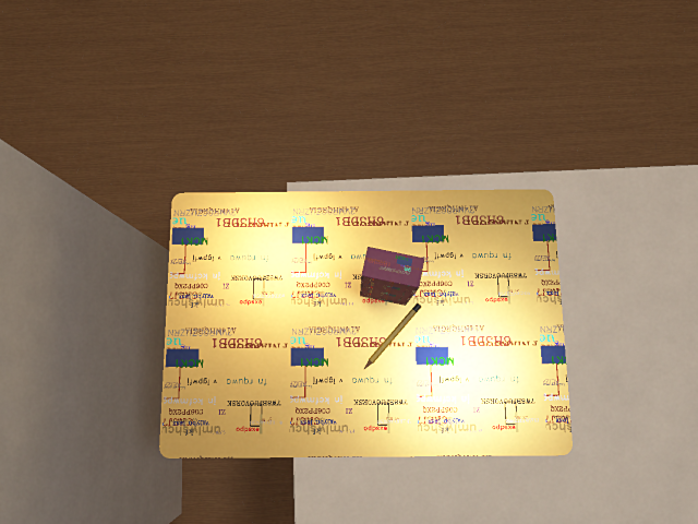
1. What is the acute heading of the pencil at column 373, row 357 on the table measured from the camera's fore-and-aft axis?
44°
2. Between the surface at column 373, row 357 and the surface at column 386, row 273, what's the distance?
21 cm
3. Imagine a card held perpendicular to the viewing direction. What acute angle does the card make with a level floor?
11°
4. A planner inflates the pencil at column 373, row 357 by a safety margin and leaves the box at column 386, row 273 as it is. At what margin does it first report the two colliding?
1 cm
